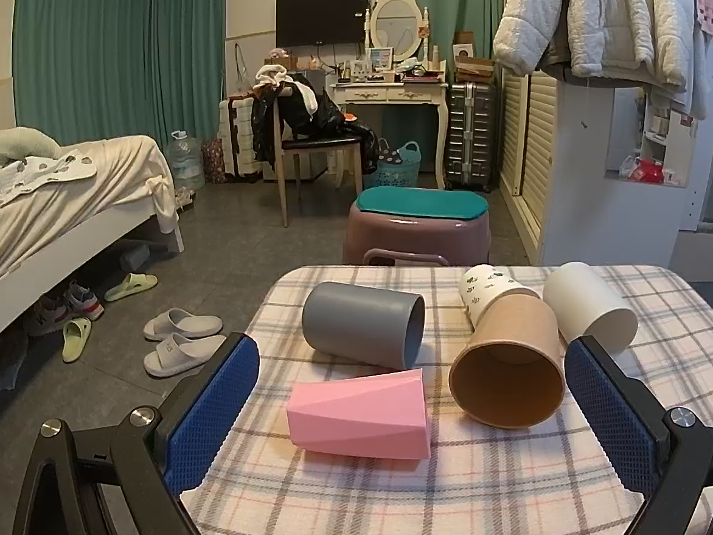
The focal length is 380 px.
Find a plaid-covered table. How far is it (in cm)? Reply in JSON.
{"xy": [425, 503], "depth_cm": 20.7}
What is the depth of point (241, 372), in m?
0.09
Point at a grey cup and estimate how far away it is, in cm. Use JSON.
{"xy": [364, 324], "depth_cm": 31.2}
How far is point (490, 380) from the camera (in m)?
0.31
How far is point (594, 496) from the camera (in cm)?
19.5
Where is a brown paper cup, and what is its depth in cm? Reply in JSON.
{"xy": [513, 363], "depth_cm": 33.3}
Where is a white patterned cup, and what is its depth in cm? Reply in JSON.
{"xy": [486, 288], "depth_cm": 35.8}
